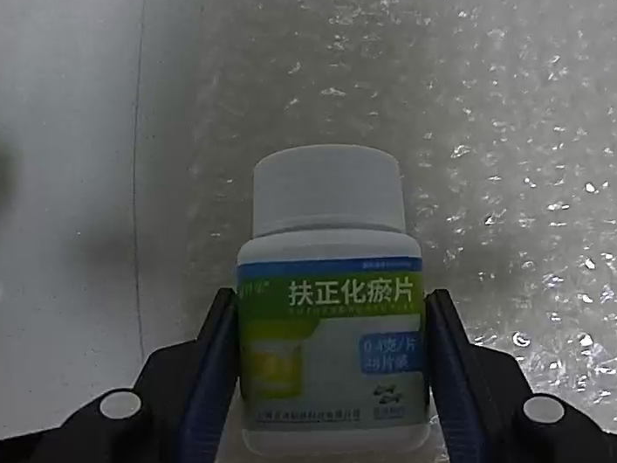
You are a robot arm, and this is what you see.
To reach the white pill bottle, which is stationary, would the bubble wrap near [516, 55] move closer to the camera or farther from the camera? closer
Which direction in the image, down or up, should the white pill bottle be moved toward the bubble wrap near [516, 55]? up
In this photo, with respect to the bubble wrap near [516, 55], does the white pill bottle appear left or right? left
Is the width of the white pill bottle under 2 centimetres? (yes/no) No.
